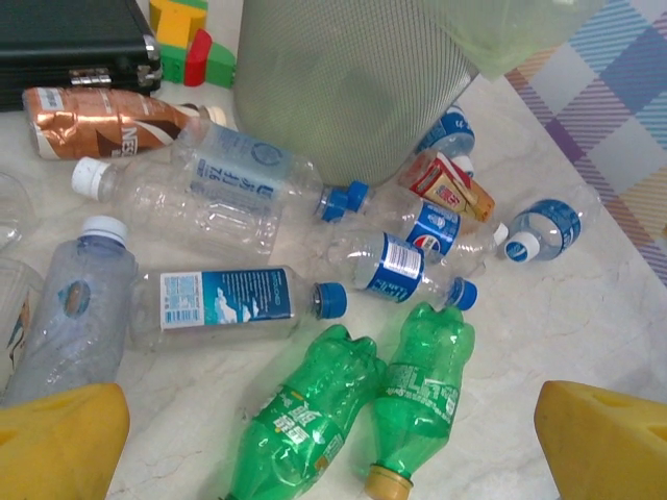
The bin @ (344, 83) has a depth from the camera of 31.7 centimetres.
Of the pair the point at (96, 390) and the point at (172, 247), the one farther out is the point at (172, 247).
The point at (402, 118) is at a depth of 34.6 centimetres.
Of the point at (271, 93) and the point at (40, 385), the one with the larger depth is the point at (271, 93).
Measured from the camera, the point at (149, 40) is 37.5 centimetres away.
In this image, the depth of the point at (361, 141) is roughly 36.9 centimetres.
